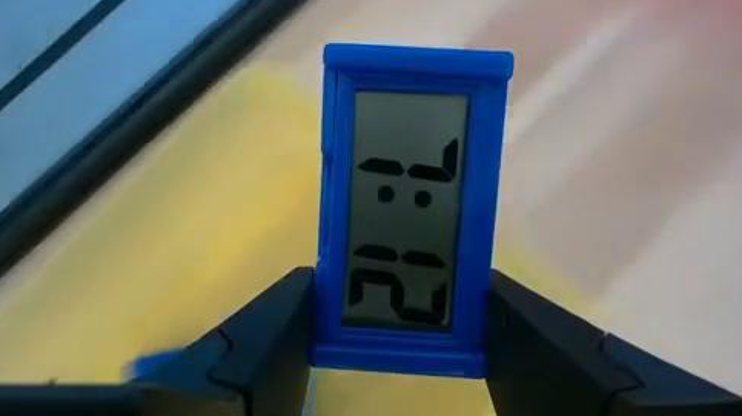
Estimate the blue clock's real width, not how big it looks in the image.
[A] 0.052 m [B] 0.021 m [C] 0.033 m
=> [C]
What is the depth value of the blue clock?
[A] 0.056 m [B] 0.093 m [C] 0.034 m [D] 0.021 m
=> [B]
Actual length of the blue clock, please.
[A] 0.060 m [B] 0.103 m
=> [A]
